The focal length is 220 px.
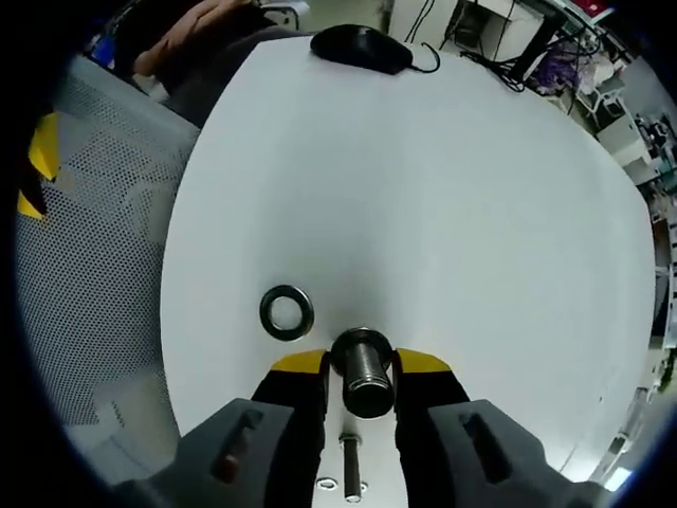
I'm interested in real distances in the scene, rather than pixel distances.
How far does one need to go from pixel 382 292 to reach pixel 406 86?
19.4 centimetres

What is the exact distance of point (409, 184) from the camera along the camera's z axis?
152mm

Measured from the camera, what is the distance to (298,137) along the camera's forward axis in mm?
155

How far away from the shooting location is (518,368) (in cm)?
13.5

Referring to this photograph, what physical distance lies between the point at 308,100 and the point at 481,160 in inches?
6.36

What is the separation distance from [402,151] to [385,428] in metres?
0.208

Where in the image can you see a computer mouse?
(362, 46)

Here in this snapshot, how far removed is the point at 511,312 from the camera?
142mm

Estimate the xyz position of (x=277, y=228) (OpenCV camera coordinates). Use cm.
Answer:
(-5.0, -1.8, 14.4)

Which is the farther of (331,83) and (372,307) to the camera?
(331,83)

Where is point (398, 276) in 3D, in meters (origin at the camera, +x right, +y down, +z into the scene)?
(0.029, 0.014, 0.142)

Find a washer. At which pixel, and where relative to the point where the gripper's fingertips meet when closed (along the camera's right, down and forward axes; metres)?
(286, 312), offset (-0.054, -0.018, 0.008)

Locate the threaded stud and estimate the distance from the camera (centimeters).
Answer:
[367, 374], 7.5 centimeters

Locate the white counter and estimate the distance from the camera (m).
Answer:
(467, 212), 0.151 m

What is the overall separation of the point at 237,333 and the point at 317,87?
0.219 meters

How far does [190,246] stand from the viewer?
14.0cm

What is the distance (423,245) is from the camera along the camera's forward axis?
0.479 ft

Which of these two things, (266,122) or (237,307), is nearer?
(237,307)

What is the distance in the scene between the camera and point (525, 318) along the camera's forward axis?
0.464 feet

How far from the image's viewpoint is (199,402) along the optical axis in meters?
0.122
